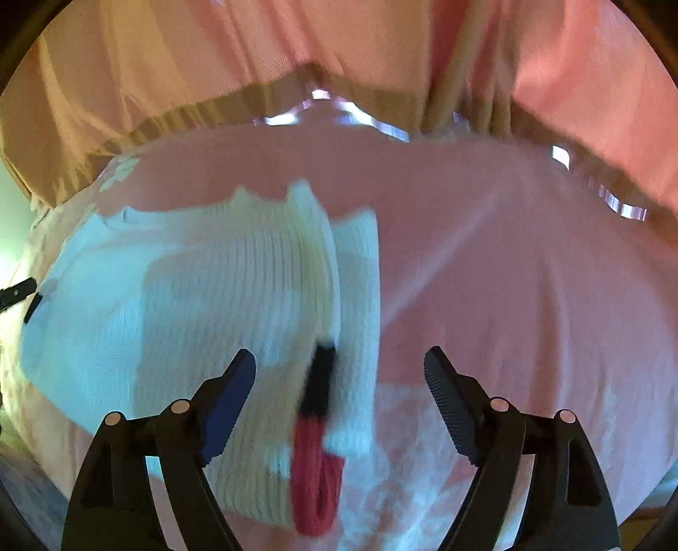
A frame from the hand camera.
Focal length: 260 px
Depth reading at the spot at pixel (517,230), in cm?
=> 23.5 cm
Guess how far the spot at pixel (521,171) is from the lens. I need it in cm.
=> 27.9 cm
Work out how far the spot at pixel (430,251) is from the camera's viewpoint. I need it in cm.
=> 22.5 cm
Please verify whether the lens is less than 13 cm from the spot at pixel (425,165). Write 1 for yes and 0 for no.
=> 0
Less than 30 cm between the lens and the spot at pixel (532,353)? Write 1 for yes and 0 for no.
=> 1
